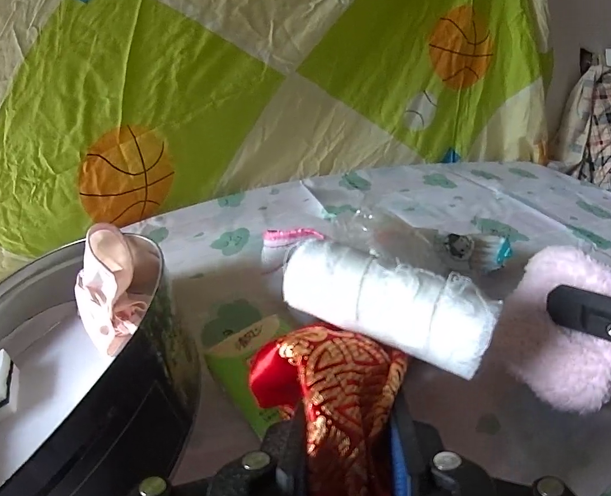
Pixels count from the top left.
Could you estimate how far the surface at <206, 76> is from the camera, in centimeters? 40.1 cm
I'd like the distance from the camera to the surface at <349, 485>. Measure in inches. 2.9 in
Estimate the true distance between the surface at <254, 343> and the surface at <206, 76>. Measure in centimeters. 37.8 cm
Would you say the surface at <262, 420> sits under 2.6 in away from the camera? No
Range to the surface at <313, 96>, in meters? 0.470 m
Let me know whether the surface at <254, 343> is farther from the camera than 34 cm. No
